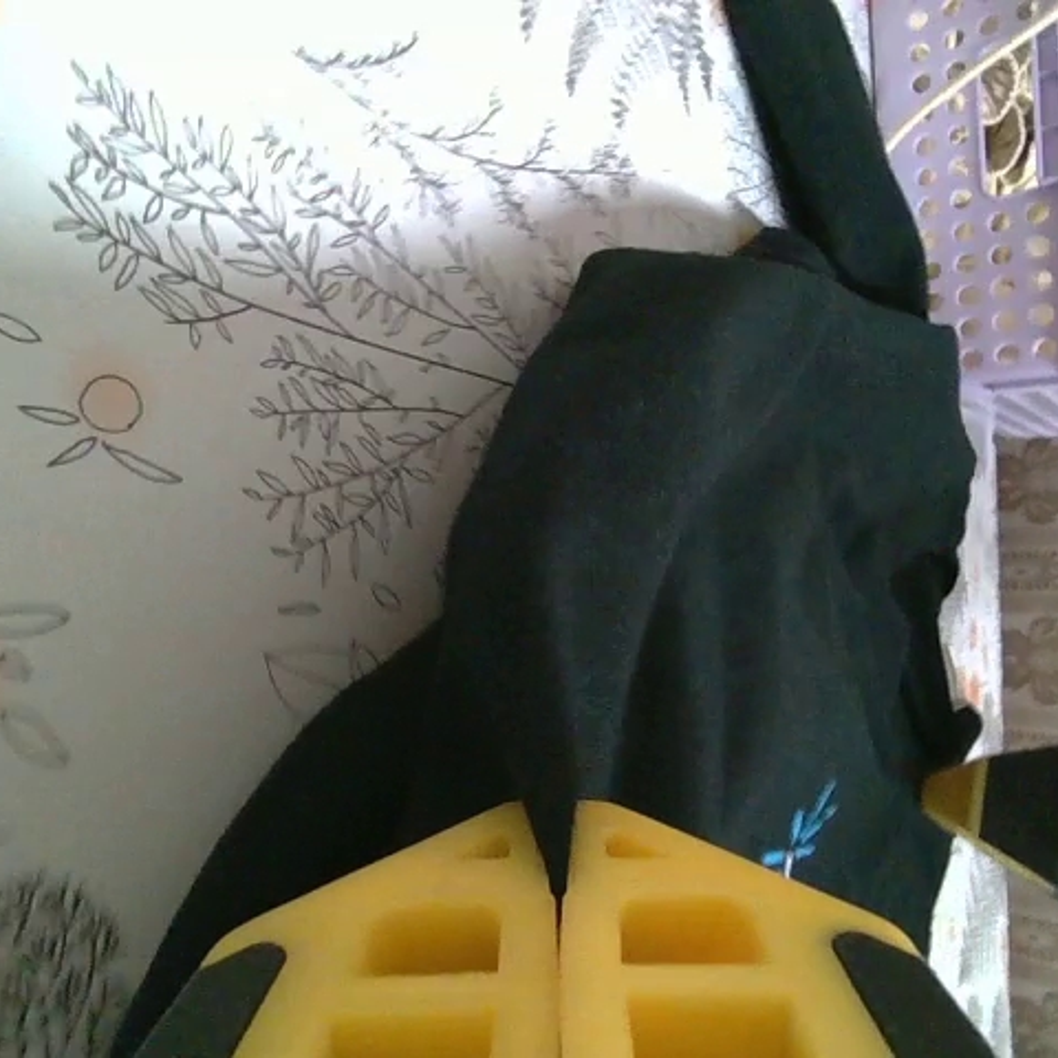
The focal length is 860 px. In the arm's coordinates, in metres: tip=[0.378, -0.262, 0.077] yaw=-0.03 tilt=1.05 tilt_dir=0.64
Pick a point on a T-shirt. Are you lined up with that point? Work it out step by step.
T-shirt: at (710, 574)
Spot straight below the gripper: (234, 789)
Offset right in the image ≈ 0.124 m
Offset up in the image ≈ 0.037 m
Image right, in the arm's axes = (cos(yaw), sin(yaw)) = (cos(-0.03), sin(-0.03)) = (1.000, -0.030)
Image up, in the arm's axes = (-sin(yaw), cos(yaw)) = (0.030, 1.000)
Move = offset right × image right + offset up × image up = 0.124 × (1.000, -0.030) + 0.037 × (0.030, 1.000) = (0.125, 0.033) m
New position = tip + move = (0.378, -0.262) + (0.125, 0.033) = (0.503, -0.229) m
Distance to move = √(0.125² + 0.033²) = 0.129 m
Lined up (within 0.02 m)? 0.129 ≥ 0.02, so no
